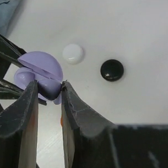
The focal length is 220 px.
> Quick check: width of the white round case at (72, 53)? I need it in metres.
0.052 m
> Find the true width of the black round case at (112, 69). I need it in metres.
0.047 m
